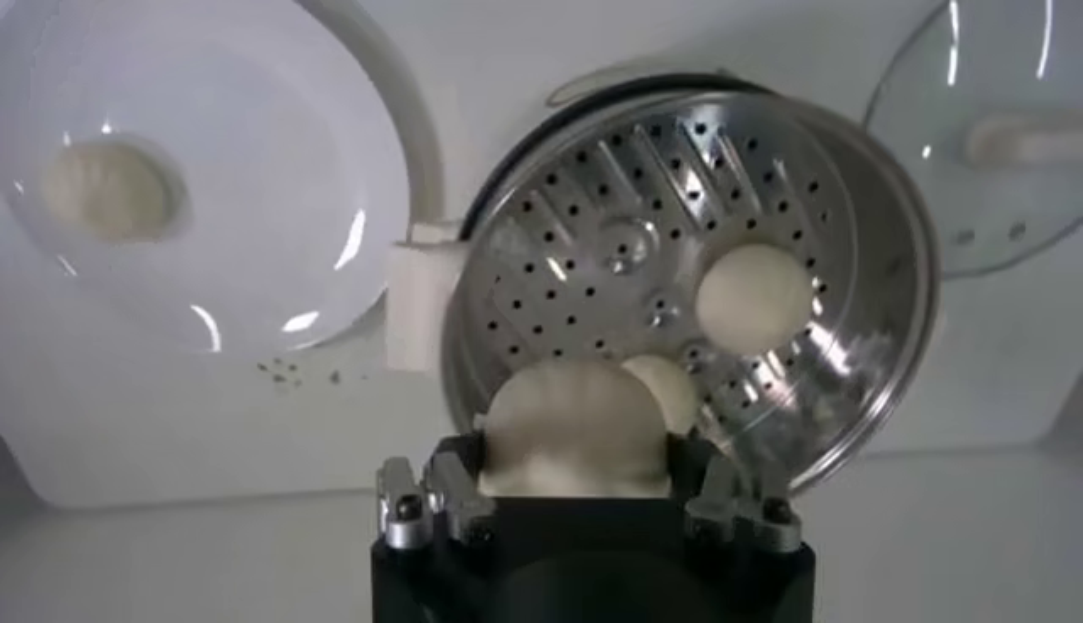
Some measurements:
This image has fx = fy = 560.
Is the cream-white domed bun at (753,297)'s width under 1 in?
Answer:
No.
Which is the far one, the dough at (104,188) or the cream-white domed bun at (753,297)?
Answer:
The more distant is the dough.
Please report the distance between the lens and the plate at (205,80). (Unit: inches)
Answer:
I'd say 16.8 in.
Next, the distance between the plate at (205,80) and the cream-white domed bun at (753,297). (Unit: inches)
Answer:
About 17.3 in apart.
